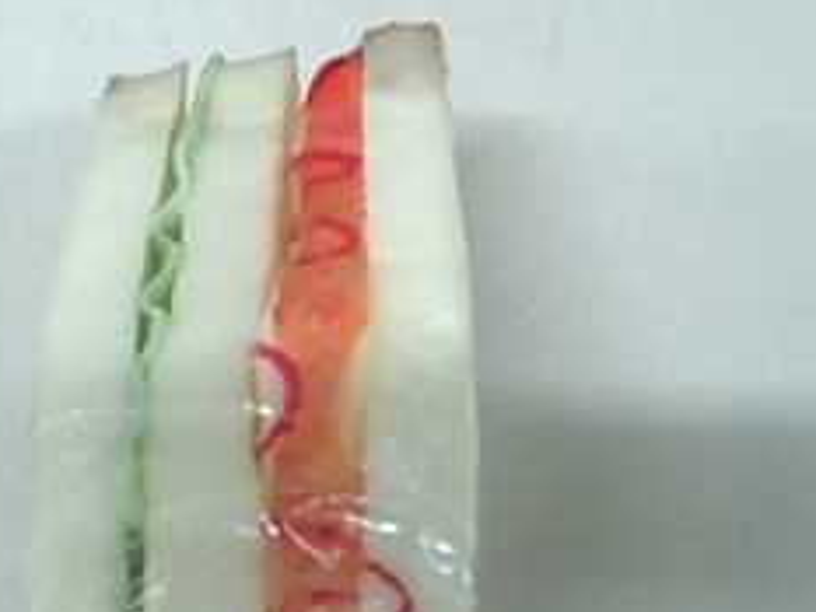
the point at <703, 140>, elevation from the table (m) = 0.000
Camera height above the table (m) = 0.240
